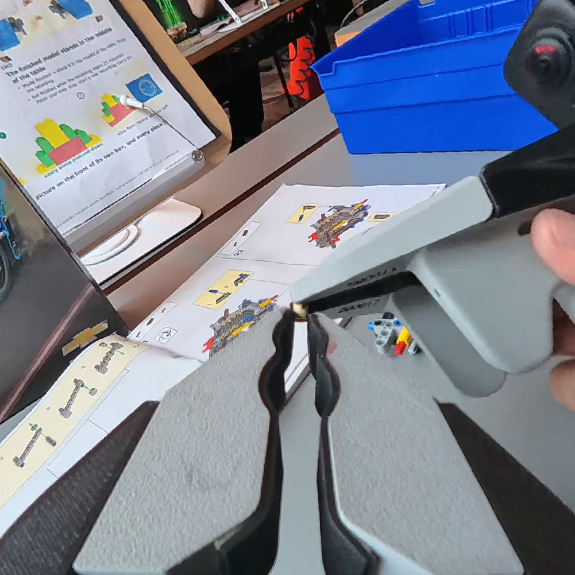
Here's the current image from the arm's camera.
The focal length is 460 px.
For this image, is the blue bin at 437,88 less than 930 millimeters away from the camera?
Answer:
Yes.
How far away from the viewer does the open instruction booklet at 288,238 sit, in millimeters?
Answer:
Close to 459 millimeters.
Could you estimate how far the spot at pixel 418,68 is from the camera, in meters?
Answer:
It's roughly 0.455 meters from the lens.
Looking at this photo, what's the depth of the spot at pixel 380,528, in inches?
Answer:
Roughly 2.5 inches from the viewpoint.
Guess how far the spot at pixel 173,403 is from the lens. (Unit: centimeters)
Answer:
The depth is 9.3 centimeters.
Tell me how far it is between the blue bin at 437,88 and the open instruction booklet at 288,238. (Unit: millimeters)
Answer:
That's roughly 191 millimeters.
